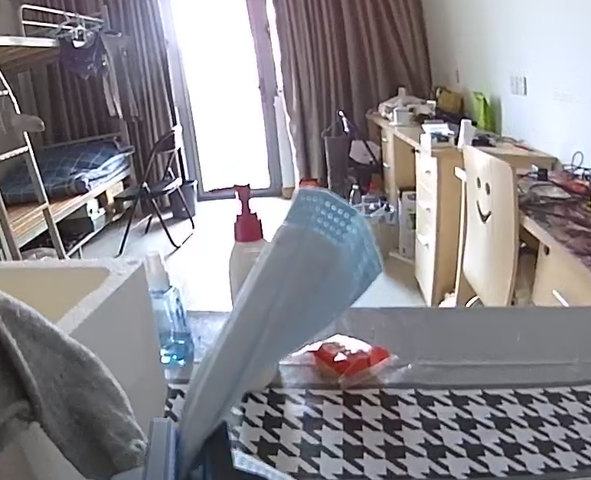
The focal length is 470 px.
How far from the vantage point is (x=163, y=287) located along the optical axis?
1.553 feet

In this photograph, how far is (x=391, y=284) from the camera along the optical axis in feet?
7.978

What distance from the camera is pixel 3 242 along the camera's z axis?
1.887m

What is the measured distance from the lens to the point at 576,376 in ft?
1.443

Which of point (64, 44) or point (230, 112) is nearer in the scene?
point (64, 44)

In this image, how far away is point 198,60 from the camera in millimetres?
3784

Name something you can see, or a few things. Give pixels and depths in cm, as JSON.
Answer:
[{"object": "blue face mask", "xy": [287, 298], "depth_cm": 11.6}, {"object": "grey sock", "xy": [4, 390], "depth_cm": 13.7}, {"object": "tabletop", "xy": [494, 428], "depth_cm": 37.8}]

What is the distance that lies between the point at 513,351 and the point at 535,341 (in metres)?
0.043

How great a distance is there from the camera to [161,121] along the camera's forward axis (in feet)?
12.218

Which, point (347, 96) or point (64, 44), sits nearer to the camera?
point (64, 44)

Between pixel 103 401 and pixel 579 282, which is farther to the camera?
pixel 579 282

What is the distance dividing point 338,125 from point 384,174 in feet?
2.127

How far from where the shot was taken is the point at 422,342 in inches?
20.31

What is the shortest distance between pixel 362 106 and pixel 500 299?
112.69 inches

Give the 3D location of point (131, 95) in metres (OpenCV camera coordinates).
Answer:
(-1.301, -1.246, 3.629)

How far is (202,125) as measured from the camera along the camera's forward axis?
3.959 m

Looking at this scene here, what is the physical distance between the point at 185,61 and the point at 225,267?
208.4 centimetres

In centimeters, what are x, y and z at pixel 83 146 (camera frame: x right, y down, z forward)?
(-170.8, -82.6, 357.5)
